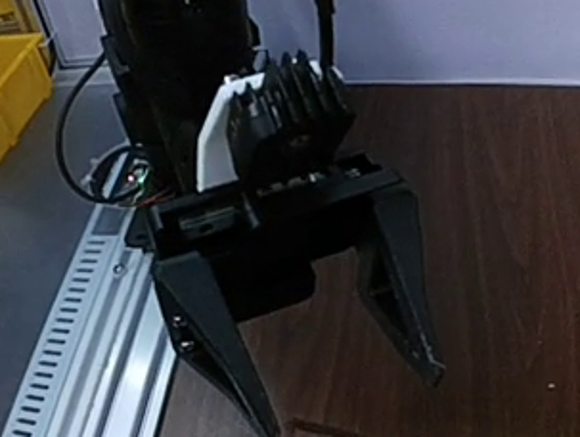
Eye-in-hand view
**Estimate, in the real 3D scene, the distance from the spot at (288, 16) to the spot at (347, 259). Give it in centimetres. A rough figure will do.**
About 33cm.

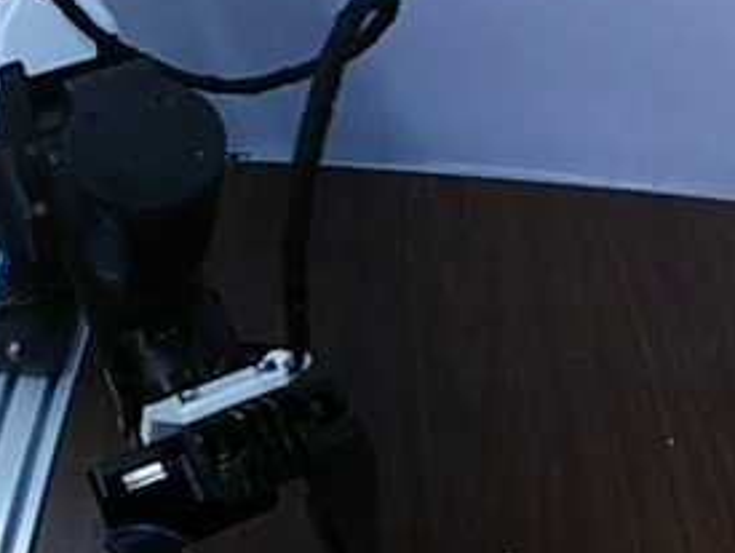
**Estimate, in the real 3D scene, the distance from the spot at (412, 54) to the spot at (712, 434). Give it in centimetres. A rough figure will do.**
About 40cm.

